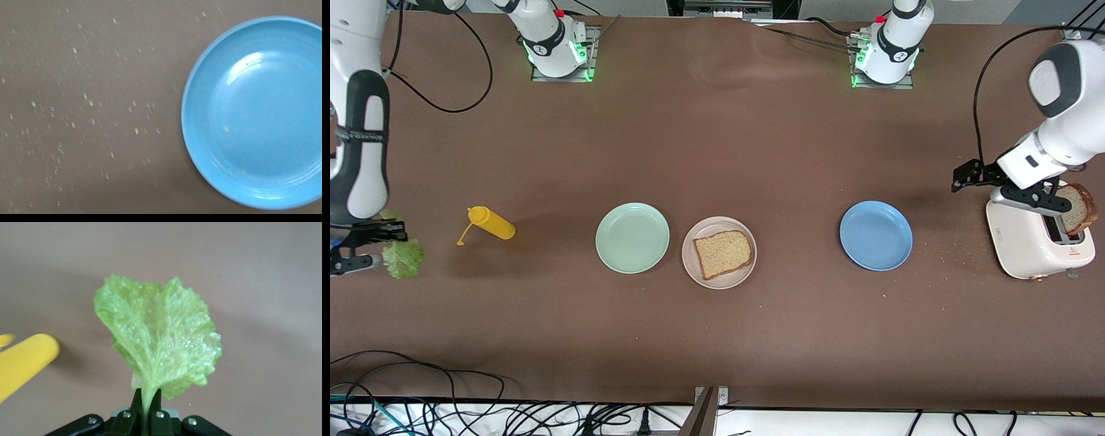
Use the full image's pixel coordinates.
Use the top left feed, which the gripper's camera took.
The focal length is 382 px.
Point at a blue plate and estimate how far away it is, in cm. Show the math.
Position in the image: (277, 112)
Endpoints: (276, 17), (276, 209)
Span in the image = 209 − 17 = 192 px
Physical span ≈ 19.9 cm
Distance from the camera = focal length × physical span ÷ span in the image = 382 × 19.9 ÷ 192 = 39.6 cm
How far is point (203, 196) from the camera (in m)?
0.422
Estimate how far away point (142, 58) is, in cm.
40.0
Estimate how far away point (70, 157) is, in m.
0.407
